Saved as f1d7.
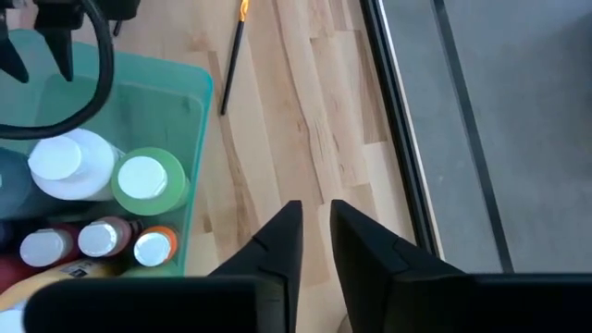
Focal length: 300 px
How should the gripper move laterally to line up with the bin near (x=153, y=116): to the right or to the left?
left

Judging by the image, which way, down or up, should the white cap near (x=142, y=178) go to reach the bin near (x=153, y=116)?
up

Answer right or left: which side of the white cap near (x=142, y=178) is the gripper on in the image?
right

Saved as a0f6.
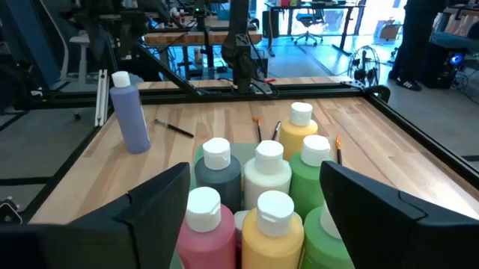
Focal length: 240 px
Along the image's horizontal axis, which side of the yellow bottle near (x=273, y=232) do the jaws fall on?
left

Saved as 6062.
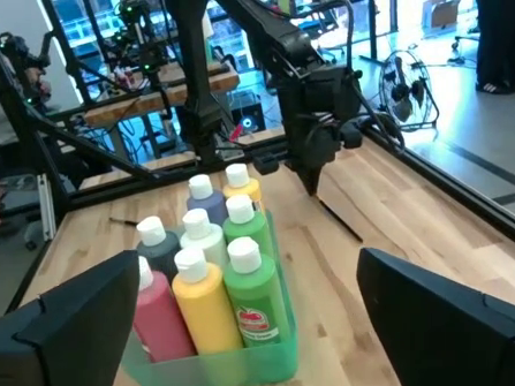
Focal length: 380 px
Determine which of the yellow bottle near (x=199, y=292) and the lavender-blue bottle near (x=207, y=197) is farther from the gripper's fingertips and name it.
the lavender-blue bottle

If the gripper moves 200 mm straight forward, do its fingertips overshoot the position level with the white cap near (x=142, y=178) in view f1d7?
yes

